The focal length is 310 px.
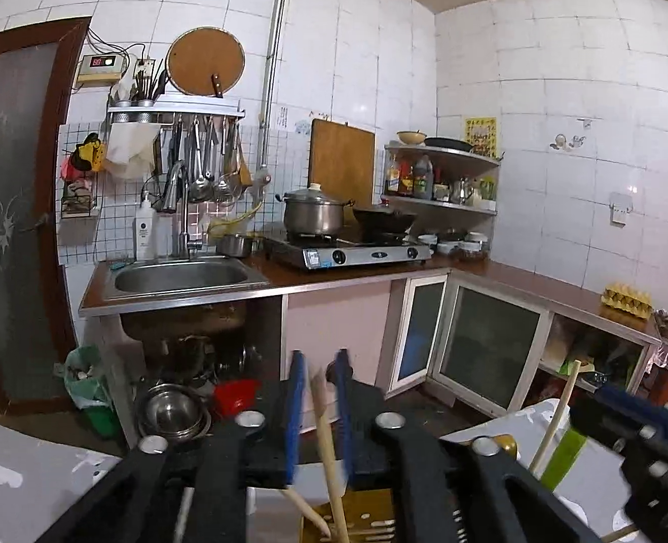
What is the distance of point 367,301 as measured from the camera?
1.27m

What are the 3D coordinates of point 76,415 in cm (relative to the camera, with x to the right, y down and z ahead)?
(-126.1, 70.0, 102.7)

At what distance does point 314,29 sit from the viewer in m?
1.35

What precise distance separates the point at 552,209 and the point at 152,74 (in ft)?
7.03

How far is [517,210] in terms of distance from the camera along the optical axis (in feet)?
5.50

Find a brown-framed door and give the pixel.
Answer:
[10,214]

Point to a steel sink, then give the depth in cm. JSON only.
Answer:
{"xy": [182, 278], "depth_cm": 97.7}

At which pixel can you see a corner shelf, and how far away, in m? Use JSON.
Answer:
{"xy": [446, 156], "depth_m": 1.747}

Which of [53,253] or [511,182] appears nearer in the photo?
[53,253]

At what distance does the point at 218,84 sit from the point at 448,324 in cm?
159.3

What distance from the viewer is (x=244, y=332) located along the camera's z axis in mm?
1242

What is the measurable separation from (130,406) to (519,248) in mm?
2127

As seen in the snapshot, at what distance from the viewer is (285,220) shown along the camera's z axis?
1242mm

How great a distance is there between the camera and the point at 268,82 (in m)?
1.29

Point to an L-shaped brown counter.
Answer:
[537,285]

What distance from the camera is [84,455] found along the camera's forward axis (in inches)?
8.87

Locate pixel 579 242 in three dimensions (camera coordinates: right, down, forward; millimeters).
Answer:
(1391, -178, 1370)

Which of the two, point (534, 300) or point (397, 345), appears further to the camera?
point (397, 345)

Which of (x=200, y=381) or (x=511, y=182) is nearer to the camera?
(x=200, y=381)

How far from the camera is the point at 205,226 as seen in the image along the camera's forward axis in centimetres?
126.3

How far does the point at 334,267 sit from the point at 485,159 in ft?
4.06
